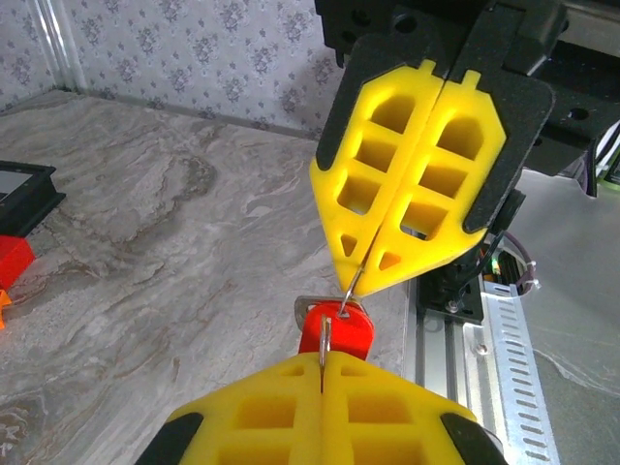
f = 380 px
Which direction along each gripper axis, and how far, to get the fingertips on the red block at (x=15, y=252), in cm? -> You'd move 30.5 centimetres left, 10.9 centimetres down and 26.0 centimetres forward.
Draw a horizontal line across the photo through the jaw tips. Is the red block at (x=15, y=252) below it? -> No.
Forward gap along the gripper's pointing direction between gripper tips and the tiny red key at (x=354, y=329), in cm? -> It's 2.2 centimetres.
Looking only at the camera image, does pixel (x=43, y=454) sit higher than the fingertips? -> No.
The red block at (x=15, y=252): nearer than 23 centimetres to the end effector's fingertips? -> no
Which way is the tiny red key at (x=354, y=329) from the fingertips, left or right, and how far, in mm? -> 10 millimetres right or so.
